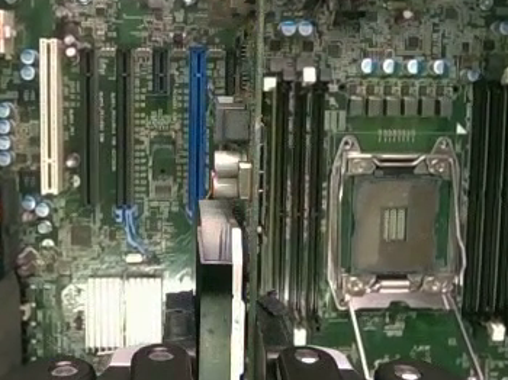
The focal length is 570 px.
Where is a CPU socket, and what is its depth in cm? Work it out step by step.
Position in the image: (392, 228)
Edges: (395, 153), (395, 299)
Apparent size = 299 − 153 = 146 px
True size ≈ 8.5 cm
Distance from the camera = focal length × true size / apparent size = 570 × 8.5 / 146 = 33.2 cm
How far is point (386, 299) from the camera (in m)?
0.328
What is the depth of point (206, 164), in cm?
32.8
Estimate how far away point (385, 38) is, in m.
0.327
